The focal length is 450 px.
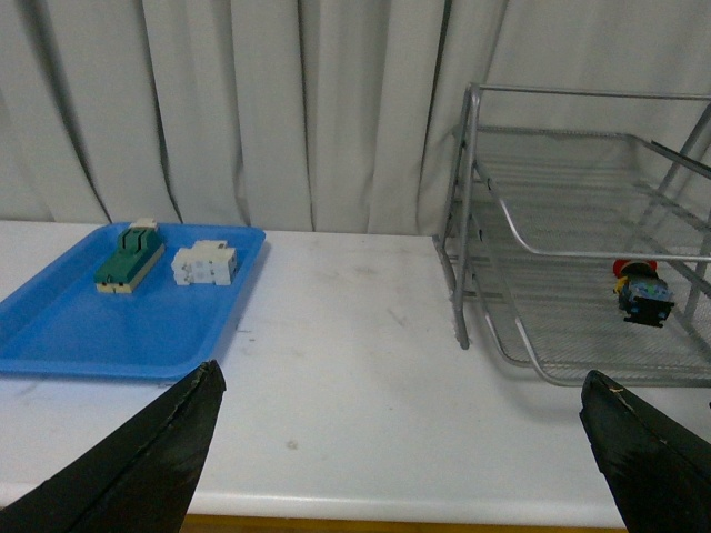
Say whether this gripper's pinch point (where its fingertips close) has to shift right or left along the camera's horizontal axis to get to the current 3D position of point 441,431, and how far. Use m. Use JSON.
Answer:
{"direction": "right", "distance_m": 0.070}

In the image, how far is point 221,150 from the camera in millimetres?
663

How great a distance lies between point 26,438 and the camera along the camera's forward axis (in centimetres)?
38.9

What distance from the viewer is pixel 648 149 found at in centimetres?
63.0

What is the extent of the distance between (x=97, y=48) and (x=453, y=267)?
579 millimetres

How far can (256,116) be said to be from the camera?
0.63m

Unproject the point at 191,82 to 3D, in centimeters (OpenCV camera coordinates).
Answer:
(-22.8, -26.6, 61.4)

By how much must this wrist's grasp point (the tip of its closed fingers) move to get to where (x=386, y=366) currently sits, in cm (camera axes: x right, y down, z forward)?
(2.4, 7.9, 37.4)

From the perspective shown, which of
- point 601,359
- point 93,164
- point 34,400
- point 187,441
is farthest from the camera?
point 93,164

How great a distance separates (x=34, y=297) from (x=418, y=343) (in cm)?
47.3

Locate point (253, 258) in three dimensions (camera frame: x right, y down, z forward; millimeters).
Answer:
(-144, -21, 630)

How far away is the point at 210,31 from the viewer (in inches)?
22.53

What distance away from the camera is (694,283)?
1.646 ft

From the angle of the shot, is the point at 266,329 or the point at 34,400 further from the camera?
the point at 266,329

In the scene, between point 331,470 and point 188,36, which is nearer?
point 331,470

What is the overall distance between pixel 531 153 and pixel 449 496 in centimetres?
49.8

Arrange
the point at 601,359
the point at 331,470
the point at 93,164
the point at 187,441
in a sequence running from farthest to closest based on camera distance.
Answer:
the point at 93,164 > the point at 601,359 > the point at 331,470 > the point at 187,441

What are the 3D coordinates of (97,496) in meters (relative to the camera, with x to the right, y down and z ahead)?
(-0.036, 0.031, 0.061)

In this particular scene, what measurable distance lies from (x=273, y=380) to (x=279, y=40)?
43.1 centimetres

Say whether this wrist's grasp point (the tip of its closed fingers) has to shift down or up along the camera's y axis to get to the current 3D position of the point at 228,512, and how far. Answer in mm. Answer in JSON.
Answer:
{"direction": "down", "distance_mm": 162}

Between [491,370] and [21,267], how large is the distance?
2.156ft

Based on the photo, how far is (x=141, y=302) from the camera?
0.57 m

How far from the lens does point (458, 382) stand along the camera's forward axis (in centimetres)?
45.8

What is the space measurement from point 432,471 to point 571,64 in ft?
1.77

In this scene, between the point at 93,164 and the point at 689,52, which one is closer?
the point at 689,52

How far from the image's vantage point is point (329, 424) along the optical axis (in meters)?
0.41

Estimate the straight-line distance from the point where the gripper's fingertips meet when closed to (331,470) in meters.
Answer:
0.30
